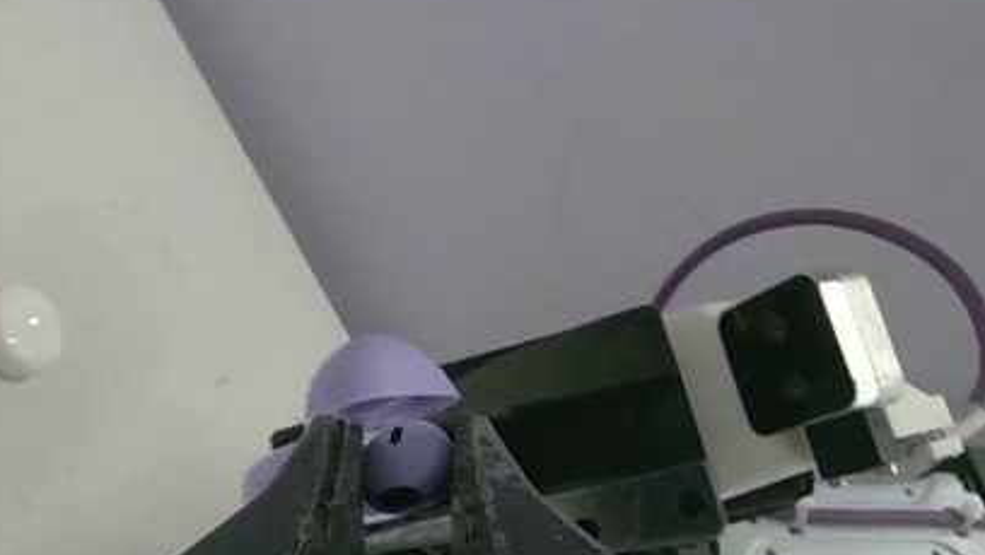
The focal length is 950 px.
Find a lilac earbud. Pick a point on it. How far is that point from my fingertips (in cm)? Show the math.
Where the fingertips would meet: pixel (409, 435), depth ≈ 14.9 cm
Lilac earbud: pixel (404, 474), depth ≈ 14.6 cm
Ahead = object depth − fingertip depth = 14.6 − 14.9 = -0.3 cm
Right of the fingertips ≈ -0.1 cm
Down from the fingertips ≈ 0.5 cm
Straight-line distance = √(ahead² + right² + down²) = √((-0.3)² + (-0.1)² + 0.5²) = 0.6 cm
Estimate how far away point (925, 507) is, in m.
0.47
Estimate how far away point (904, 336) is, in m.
0.75
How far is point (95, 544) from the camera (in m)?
0.48
